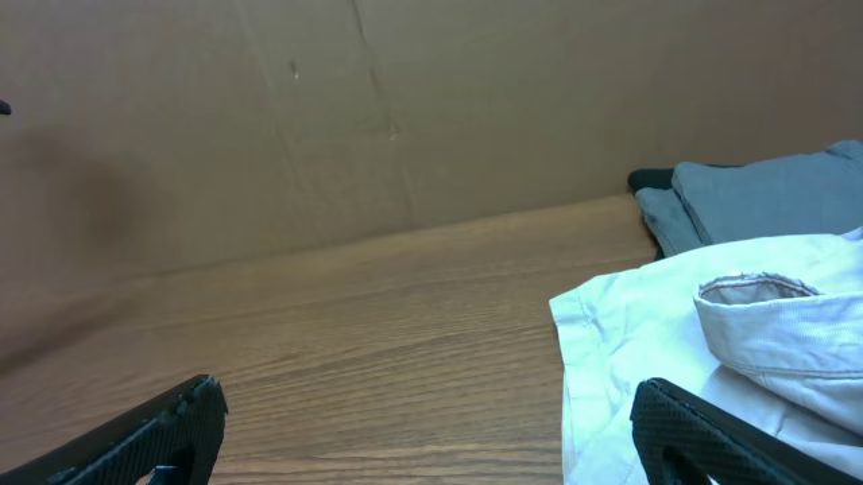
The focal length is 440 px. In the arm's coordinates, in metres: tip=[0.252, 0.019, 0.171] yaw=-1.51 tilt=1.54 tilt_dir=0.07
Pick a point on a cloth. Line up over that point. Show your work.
Cloth: pixel (630, 334)
Spot straight below the gripper: below the image
Error right in the image ≈ 0.118 m
Error up in the image ≈ 0.191 m
Image right, in the arm's axes = (cos(yaw), sin(yaw)) = (cos(-1.51), sin(-1.51)) = (0.061, -0.998)
Image up, in the arm's axes = (-sin(yaw), cos(yaw)) = (0.998, 0.061)
Move = error right * image right + error up * image up = 0.118 * (0.061, -0.998) + 0.191 * (0.998, 0.061) = (0.198, -0.106) m
Target = tip + move = (0.252, 0.019) + (0.198, -0.106) = (0.450, -0.087) m
Length of the move = sqrt(0.198^2 + (-0.106)^2) = 0.225 m
Lined up to begin with (within 0.02 m)? 0.225 >= 0.02, so no
